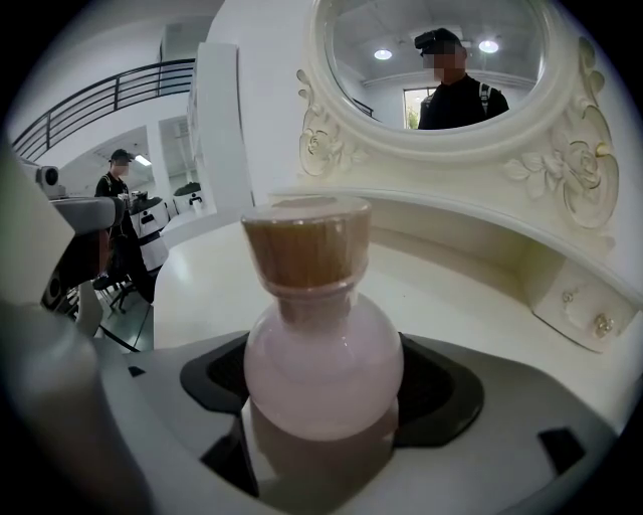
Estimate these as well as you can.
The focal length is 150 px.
What's the camera's distance to point (426, 182)? Round it.
About 0.21 metres
What's the camera's distance to point (233, 139)? Round it.
About 0.67 metres
What's the camera's distance to point (415, 250)? Round it.
About 0.22 metres
What's the camera's distance to point (241, 374)? Round it.
About 0.07 metres
What's the camera's distance to point (204, 290)? Round it.
About 0.17 metres
